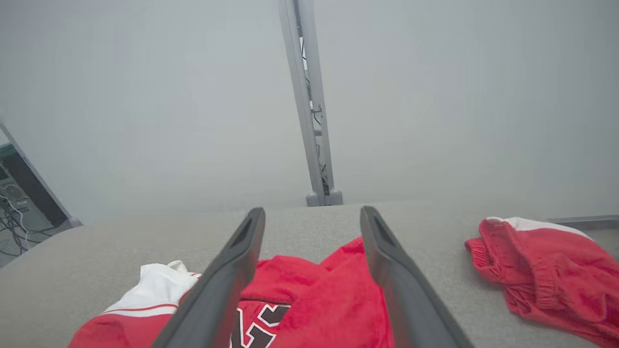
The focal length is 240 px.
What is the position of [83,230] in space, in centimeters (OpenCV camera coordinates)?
(-50.8, 13.0, 52.3)

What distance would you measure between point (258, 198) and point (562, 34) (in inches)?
33.61

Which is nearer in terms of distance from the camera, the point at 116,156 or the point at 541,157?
the point at 541,157

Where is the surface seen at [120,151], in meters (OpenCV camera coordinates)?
(-0.589, -0.070, 0.736)

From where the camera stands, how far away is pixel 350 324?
8.18 inches

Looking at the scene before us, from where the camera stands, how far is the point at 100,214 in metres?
0.86

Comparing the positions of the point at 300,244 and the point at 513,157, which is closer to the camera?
the point at 300,244

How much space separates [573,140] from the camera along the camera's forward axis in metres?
0.57

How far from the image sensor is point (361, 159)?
68.6 centimetres

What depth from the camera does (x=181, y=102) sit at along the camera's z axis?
0.65 m

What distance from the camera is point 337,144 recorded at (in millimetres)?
675

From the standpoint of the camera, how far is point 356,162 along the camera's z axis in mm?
693

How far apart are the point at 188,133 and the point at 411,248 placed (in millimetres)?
652

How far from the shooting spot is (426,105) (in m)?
0.59

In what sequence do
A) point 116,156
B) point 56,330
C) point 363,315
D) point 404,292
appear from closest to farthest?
1. point 404,292
2. point 363,315
3. point 56,330
4. point 116,156

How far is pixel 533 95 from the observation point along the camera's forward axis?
0.54m

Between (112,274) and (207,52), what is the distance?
0.52 meters

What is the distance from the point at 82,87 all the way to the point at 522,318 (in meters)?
1.02

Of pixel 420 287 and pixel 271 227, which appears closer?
pixel 420 287

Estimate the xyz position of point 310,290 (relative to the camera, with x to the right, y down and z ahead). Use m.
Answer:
(0.002, 0.120, 0.243)

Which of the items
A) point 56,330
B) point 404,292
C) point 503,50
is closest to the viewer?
point 404,292

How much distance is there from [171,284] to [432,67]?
646 millimetres

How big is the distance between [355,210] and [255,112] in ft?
1.31
